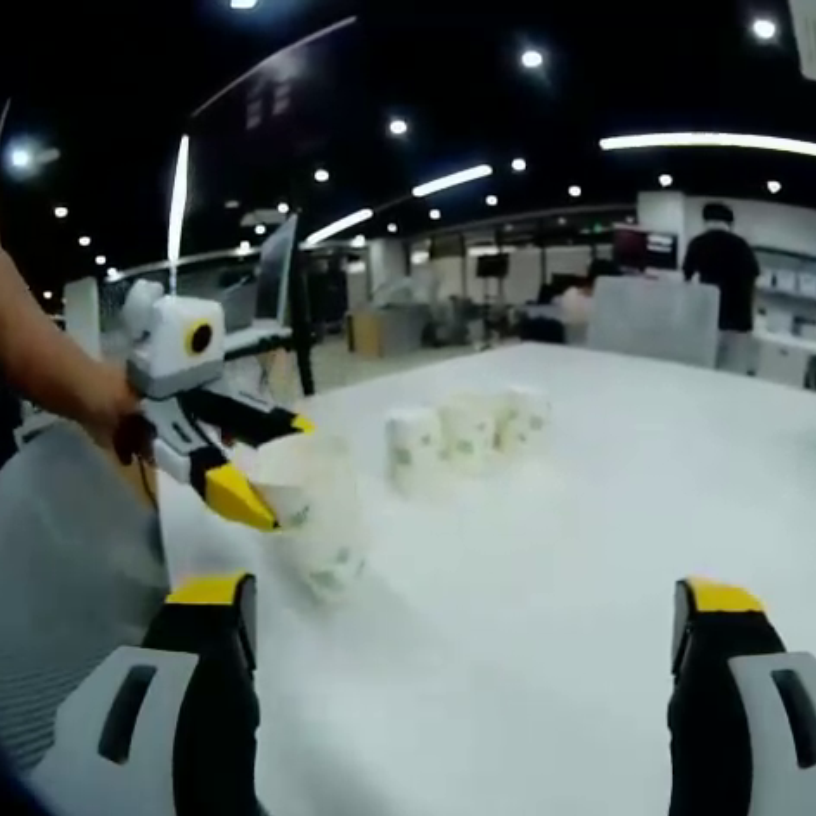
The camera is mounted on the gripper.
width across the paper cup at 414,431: 60 millimeters.
